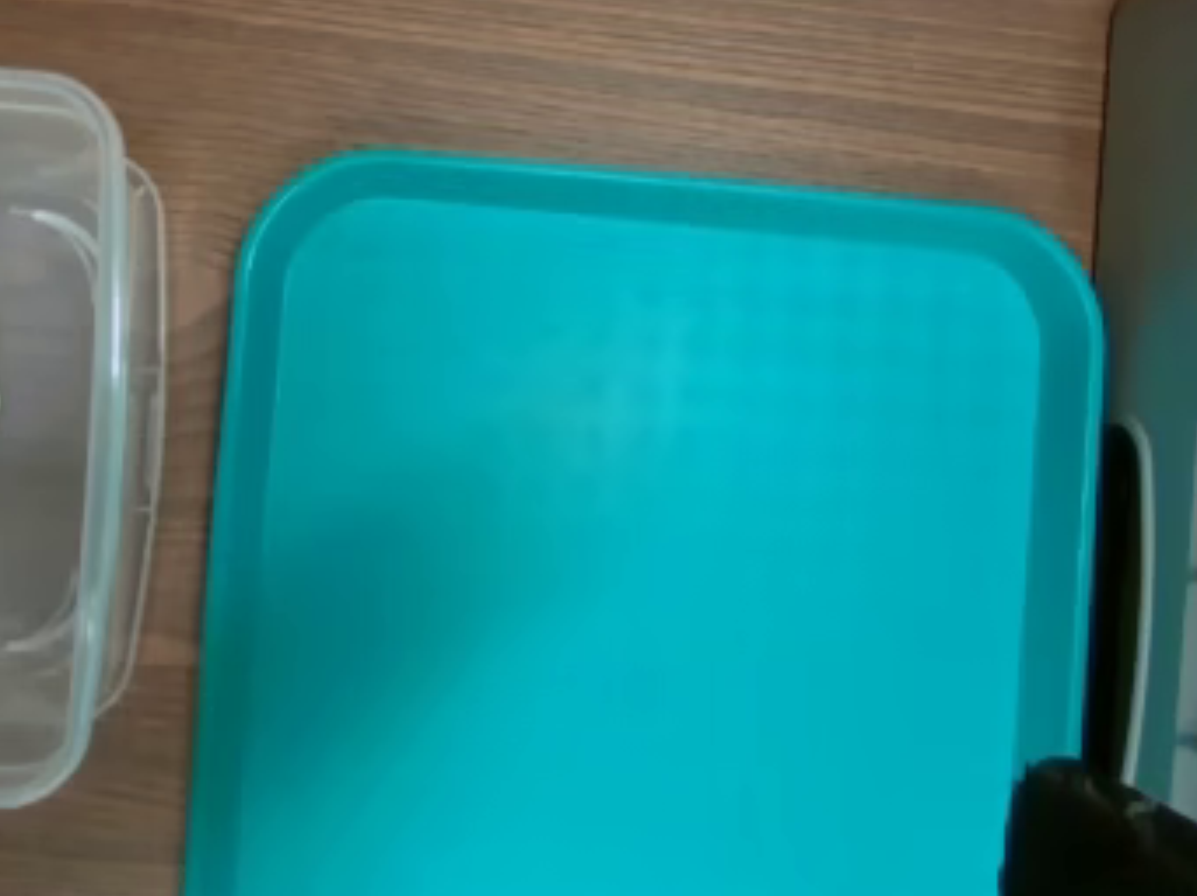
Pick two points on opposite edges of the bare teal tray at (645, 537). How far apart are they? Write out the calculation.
Actual size ≈ 30.6 cm
Edge pixels: (208, 582), (1084, 651)
Apparent size = sqrt((1084 - 208)^2 + (651 - 582)^2) = 879 px
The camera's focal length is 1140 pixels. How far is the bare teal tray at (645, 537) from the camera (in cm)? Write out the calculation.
Distance from the camera = focal length * actual size / apparent size = 1140 * 30.6 / 879 = 39.7 cm
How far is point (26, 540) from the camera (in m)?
0.380
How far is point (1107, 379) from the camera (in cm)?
40.6
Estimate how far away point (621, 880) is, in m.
0.395
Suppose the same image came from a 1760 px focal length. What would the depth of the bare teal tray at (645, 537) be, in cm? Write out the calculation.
Distance from the camera = focal length * actual size / apparent size = 1760 * 30.6 / 879 = 61.3 cm
